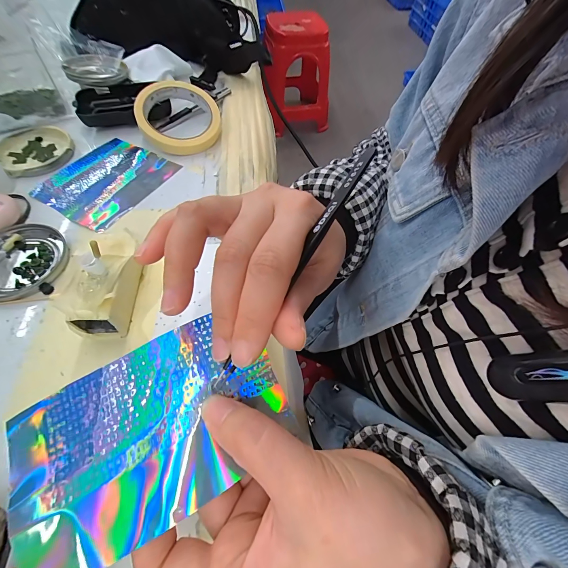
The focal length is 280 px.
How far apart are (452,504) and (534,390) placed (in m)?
0.06

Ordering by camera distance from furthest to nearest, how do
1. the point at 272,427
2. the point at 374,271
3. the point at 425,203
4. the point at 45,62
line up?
the point at 45,62 > the point at 374,271 > the point at 425,203 > the point at 272,427

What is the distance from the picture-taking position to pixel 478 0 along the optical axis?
0.18 meters

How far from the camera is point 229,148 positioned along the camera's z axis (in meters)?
0.35

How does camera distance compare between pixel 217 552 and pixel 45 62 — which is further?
pixel 45 62

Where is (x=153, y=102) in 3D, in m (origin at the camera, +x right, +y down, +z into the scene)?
(-0.163, -0.227, 0.353)

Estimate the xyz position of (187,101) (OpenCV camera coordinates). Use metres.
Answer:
(-0.127, -0.242, 0.374)

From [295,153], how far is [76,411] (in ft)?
5.53

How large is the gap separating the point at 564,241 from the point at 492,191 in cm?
3.4

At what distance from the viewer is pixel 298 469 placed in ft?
0.35

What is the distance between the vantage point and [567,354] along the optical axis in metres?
0.12

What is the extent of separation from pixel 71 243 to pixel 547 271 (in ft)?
1.15

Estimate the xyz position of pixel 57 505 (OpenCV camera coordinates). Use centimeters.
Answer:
(-9.2, 9.0, 11.5)

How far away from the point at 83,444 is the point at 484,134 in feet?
0.74

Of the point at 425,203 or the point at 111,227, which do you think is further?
the point at 111,227

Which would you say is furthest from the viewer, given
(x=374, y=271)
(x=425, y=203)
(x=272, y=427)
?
(x=374, y=271)

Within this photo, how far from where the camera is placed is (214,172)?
334mm

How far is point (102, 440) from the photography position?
4.95 inches

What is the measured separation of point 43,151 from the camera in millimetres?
338

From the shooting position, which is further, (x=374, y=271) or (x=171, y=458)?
(x=374, y=271)

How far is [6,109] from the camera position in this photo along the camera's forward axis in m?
0.37

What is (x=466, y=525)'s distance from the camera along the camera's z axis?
109mm

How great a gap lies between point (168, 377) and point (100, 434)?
0.04 metres
